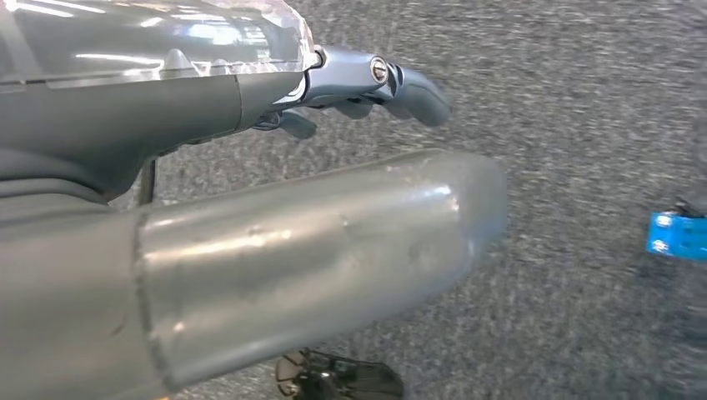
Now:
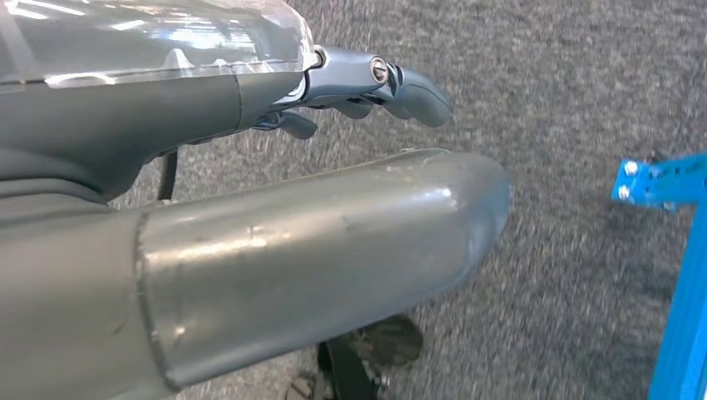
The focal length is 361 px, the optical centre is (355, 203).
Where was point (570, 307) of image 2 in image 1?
[612, 360]
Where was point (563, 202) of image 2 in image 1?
[591, 252]
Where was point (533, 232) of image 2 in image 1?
[564, 284]
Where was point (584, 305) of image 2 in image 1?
[626, 357]
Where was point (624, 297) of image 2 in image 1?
[665, 346]
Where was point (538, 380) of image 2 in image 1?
out of view
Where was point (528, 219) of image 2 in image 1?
[559, 271]
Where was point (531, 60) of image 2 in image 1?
[545, 112]
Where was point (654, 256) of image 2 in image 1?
[690, 302]
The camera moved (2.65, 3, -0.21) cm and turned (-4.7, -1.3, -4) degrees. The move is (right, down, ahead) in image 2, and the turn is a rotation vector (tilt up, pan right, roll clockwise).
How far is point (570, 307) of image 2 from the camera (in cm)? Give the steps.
Match in image 1: (612, 360)
Lens distortion: small
Without the rotation = (612, 360) rotated by (4.7, 1.3, 4) degrees = (605, 345)
Disparity in y = 345 - 307 = 38 px
Pixels from centre = 345 - 203 = 142 px
Depth = (focal length · move down - pixels from centre · move ahead) / disparity = (361 · 3 - 142 · (-0.21)) / 38 = (1083 - (-29.82)) / 38 = 1112.82 / 38 = 29.3 cm
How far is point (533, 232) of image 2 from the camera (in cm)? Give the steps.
Match in image 1: (564, 284)
Lens distortion: small
Without the rotation = (564, 284) rotated by (4.7, 1.3, 4) degrees = (566, 269)
Disparity in y = 269 - 232 = 37 px
Pixels from centre = 269 - 203 = 66 px
Depth = (focal length · move down - pixels from centre · move ahead) / disparity = (361 · 3 - 66 · (-0.21)) / 37 = (1083 - (-13.86)) / 37 = 1096.86 / 37 = 29.6 cm
